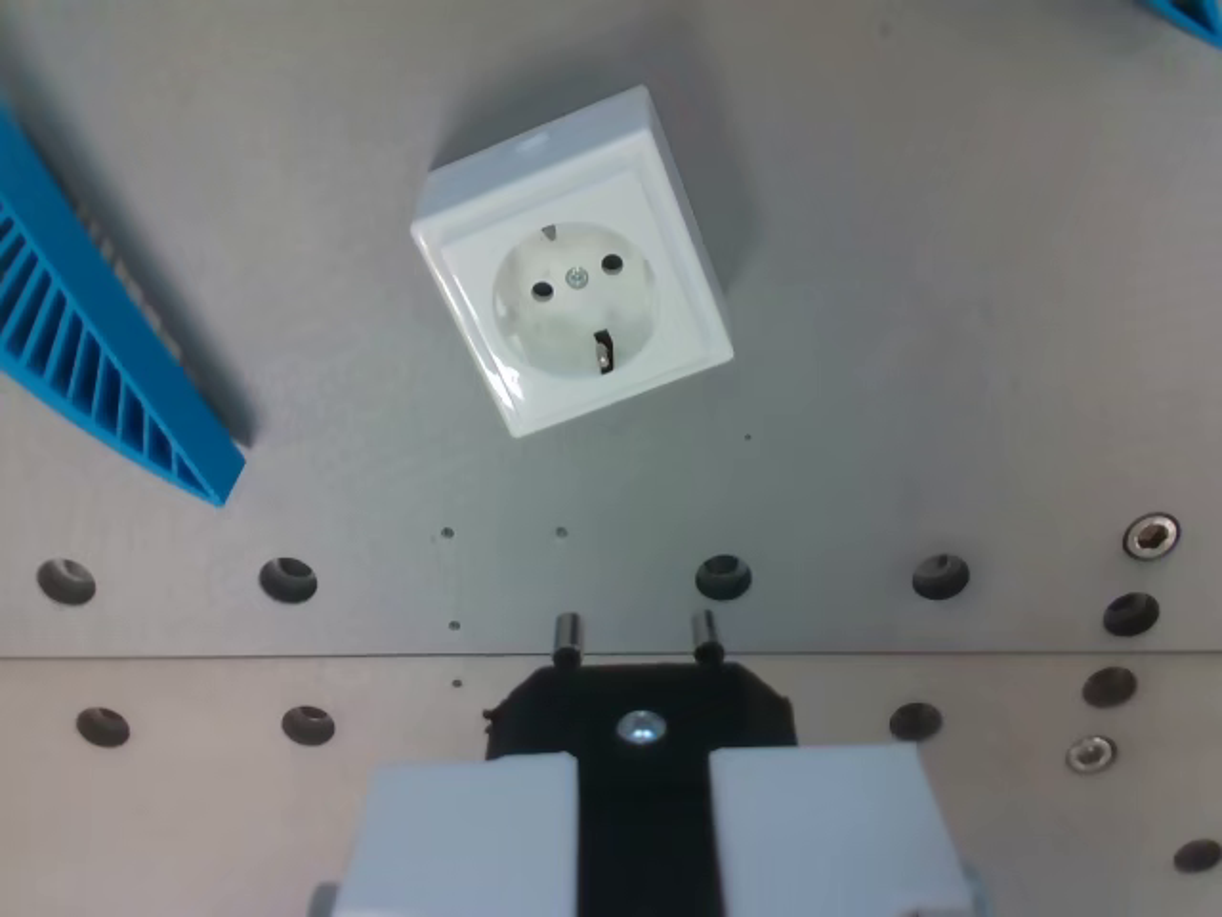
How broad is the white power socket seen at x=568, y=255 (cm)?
6.0 cm
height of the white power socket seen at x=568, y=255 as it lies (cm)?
5.2 cm
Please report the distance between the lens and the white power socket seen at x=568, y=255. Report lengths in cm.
28.9 cm
